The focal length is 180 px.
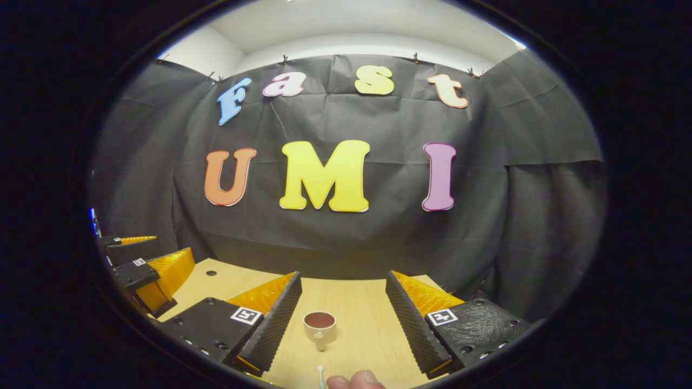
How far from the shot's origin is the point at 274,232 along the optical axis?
0.669 meters

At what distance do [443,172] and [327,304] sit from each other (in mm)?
715

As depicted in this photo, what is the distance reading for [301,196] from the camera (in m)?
0.654

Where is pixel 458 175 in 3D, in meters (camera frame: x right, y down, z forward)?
(0.485, -0.173, 0.632)

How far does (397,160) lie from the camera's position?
0.637 metres

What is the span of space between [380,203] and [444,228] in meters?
0.297

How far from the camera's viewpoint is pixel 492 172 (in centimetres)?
62.2

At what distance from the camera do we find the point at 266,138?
2.170ft

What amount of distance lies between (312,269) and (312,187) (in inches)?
14.54

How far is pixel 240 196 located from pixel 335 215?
1.393ft

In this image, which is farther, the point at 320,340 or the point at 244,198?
the point at 244,198

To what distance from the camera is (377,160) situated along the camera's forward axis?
2.097 feet

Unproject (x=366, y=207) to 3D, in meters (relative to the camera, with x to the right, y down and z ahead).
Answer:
(0.084, -0.020, 0.645)

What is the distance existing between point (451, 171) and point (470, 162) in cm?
13.2

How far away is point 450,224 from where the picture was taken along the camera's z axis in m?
0.644

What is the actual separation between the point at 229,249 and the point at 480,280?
49.96 inches

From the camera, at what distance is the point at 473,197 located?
0.636 meters

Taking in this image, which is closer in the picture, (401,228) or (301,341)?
(301,341)

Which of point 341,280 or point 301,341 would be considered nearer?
point 301,341

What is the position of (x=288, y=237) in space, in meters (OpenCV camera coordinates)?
(-0.217, 0.114, 0.668)

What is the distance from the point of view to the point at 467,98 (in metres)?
0.594
